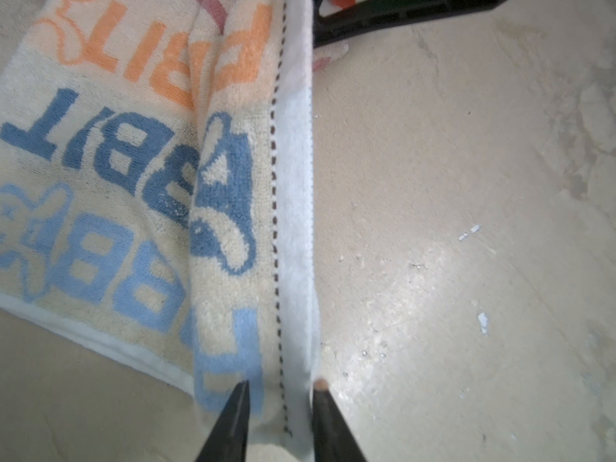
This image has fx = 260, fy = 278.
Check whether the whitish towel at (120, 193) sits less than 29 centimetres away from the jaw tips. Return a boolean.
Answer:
true
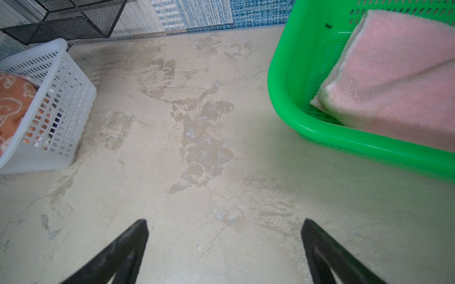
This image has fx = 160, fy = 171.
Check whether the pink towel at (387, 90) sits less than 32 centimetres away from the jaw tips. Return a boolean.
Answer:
true
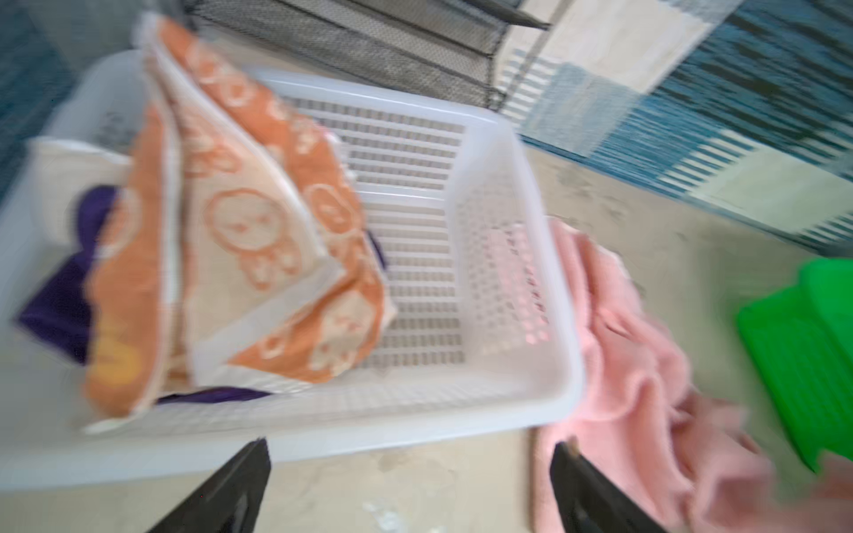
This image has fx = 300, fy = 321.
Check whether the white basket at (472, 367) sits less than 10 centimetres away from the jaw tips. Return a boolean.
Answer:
false
